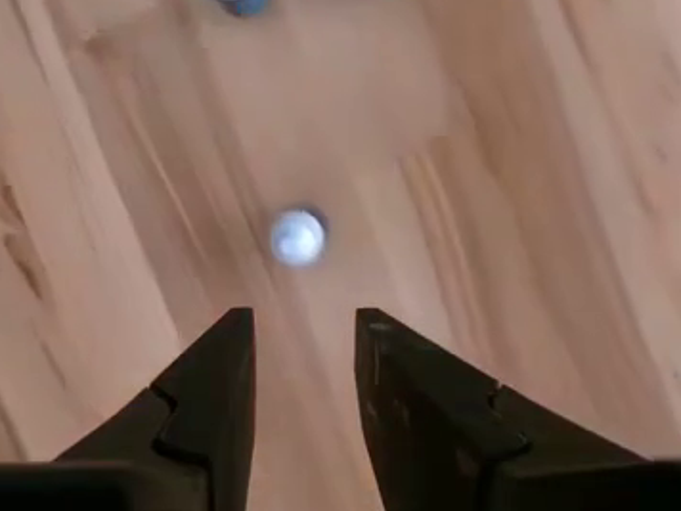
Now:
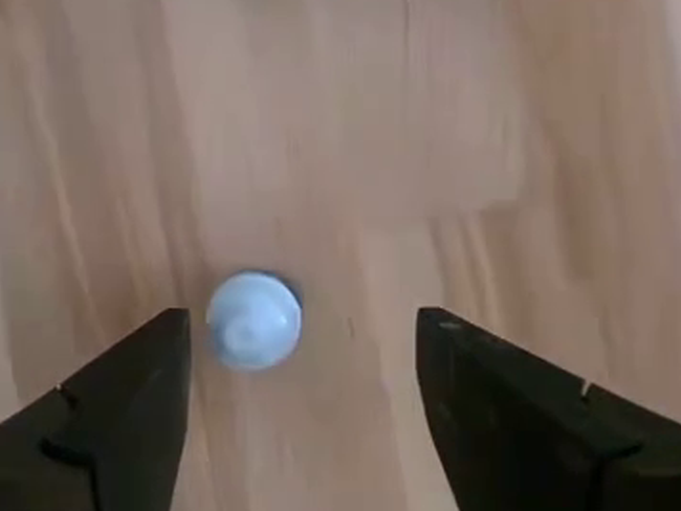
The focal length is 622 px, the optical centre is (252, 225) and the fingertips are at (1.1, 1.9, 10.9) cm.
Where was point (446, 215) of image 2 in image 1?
[406, 153]
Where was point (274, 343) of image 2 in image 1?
[311, 249]
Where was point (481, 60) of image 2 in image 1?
[410, 46]
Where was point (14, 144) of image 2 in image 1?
[130, 155]
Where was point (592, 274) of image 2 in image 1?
[499, 170]
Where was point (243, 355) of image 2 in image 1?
[294, 256]
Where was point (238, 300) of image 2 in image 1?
[285, 228]
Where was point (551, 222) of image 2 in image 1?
[470, 141]
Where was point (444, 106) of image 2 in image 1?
[392, 81]
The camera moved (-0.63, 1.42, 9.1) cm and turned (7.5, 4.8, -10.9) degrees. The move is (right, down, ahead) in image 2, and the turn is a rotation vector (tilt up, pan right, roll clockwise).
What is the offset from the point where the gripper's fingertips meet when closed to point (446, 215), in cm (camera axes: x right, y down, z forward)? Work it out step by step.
Match in image 1: (406, 153)
Lens distortion: small
With the camera's turn undone = (406, 153) rotated by (-7.5, -4.8, 10.9) degrees = (354, 260)
Disparity in x = 354 - 446 = -92 px
Pixels from centre = 354 - 252 = 102 px
Depth = (focal length * move right - pixels from centre * move ahead) / disparity = (622 * (-0.63) - 102 * 9.1) / (-92) = (-391.86 - 928.2) / (-92) = -1320.06 / (-92) = 14.3 cm
Right of the camera = (x - centre x) * depth / focal length = (446 - 252) * 14.3 / 622 = 4.5 cm
Down from the camera = (y - centre y) * depth / focal length = (215 - 225) * 14.3 / 622 = -0.2 cm
From the fingertips = (right, down, depth) - fingertips = (4.5, -0.2, 14.3) - (1.1, 1.9, 10.9) = (3.4, -2.1, 3.4) cm
Between the fingers? no
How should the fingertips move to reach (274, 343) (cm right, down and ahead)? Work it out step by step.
Match in image 1: (311, 249)
Lens distortion: small
With the camera's turn undone = (311, 249) rotated by (-7.5, -4.8, 10.9) degrees = (246, 337)
Disparity in x = 246 - 274 = -28 px
Pixels from centre = 246 - 252 = -6 px
Depth = (focal length * move right - pixels from centre * move ahead) / disparity = (622 * (-0.63) - (-6) * 9.1) / (-28) = (-391.86 - (-54.6)) / (-28) = -337.26 / (-28) = 12.0 cm
Right of the camera = (x - centre x) * depth / focal length = (274 - 252) * 12.0 / 622 = 0.4 cm
Down from the camera = (y - centre y) * depth / focal length = (343 - 225) * 12.0 / 622 = 2.3 cm
From the fingertips = (right, down, depth) - fingertips = (0.4, 2.3, 12.0) - (1.1, 1.9, 10.9) = (-0.7, 0.4, 1.1) cm
Between the fingers? maybe
